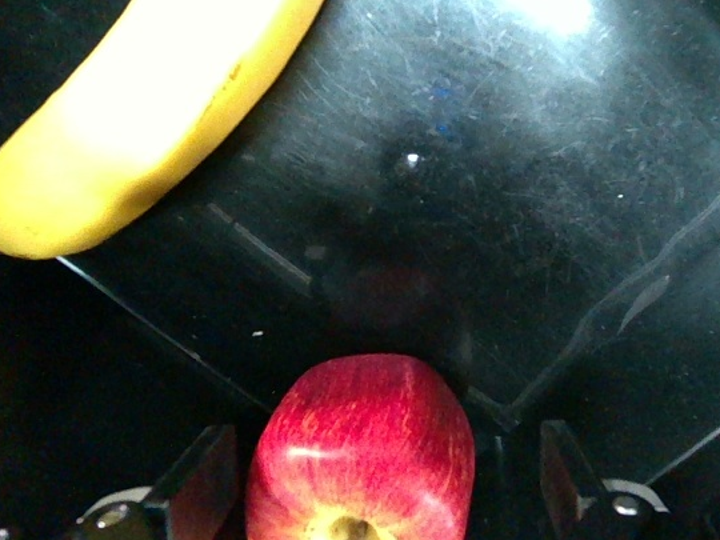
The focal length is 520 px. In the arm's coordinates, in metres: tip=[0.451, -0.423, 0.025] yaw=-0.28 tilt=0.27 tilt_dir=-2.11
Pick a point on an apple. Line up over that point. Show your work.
Apple: pixel (362, 460)
Going straight down, the gripper lands at: (391, 434)
Offset right in the image ≈ -0.005 m
Offset up in the image ≈ 0.012 m (as if seen from straight overhead; perspective puts the point's pixel below the landing spot)
Image right, in the arm's axes = (cos(yaw), sin(yaw)) = (cos(-0.28), sin(-0.28)) = (0.961, -0.276)
Image up, in the arm's axes = (-sin(yaw), cos(yaw)) = (0.276, 0.961)
Move = offset right × image right + offset up × image up = -0.005 × (0.961, -0.276) + 0.012 × (0.276, 0.961) = (-0.001, 0.013) m
New position = tip + move = (0.451, -0.423) + (-0.001, 0.013) = (0.450, -0.410) m
Length of the move = √((-0.001)² + 0.013²) = 0.013 m
Lined up before moving (within 0.02 m)? 0.013 < 0.02, so yes
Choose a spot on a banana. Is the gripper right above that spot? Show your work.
Banana: pixel (166, 86)
Going straight down, the gripper lands at: (391, 434)
Offset right in the image ≈ -0.051 m
Offset up in the image ≈ 0.108 m
Image right, in the arm's axes = (cos(yaw), sin(yaw)) = (cos(-0.28), sin(-0.28)) = (0.961, -0.276)
Image up, in the arm's axes = (-sin(yaw), cos(yaw)) = (0.276, 0.961)
Move = offset right × image right + offset up × image up = -0.051 × (0.961, -0.276) + 0.108 × (0.276, 0.961) = (-0.019, 0.118) m
New position = tip + move = (0.451, -0.423) + (-0.019, 0.118) = (0.432, -0.305) m
Length of the move = √((-0.019)² + 0.118²) = 0.120 m
Lined up (within 0.02 m)? 0.120 ≥ 0.02, so no
